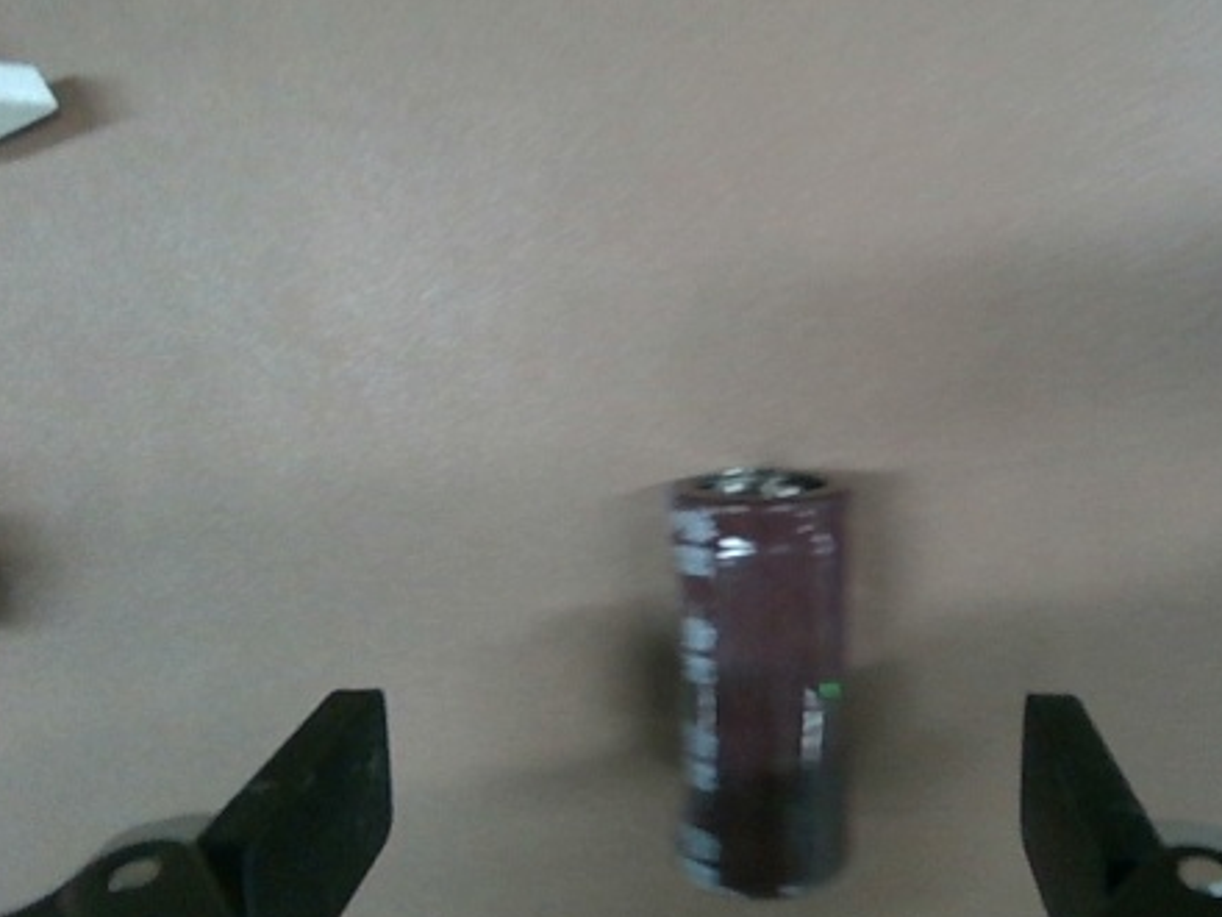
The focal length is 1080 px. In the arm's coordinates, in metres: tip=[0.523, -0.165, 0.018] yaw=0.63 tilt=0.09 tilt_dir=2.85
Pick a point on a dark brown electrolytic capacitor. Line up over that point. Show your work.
Dark brown electrolytic capacitor: at (765, 682)
Going straight down, the gripper lands at: (704, 752)
Error right in the picture ≈ 0.010 m
Error up in the picture ≈ 0.012 m
Picture right, in the arm's axes = (cos(yaw), sin(yaw)) = (cos(0.63), sin(0.63)) = (0.808, 0.589)
Picture up, in the arm's axes = (-sin(yaw), cos(yaw)) = (-0.589, 0.808)
Move = error right × picture right + error up × picture up = 0.010 × (0.808, 0.589) + 0.012 × (-0.589, 0.808) = (0.001, 0.016) m
Goal = tip + move = (0.523, -0.165) + (0.001, 0.016) = (0.524, -0.149) m
Length of the move = √(0.001² + 0.016²) = 0.016 m
Lined up to begin with (within 0.02 m)? 0.016 < 0.02, so yes
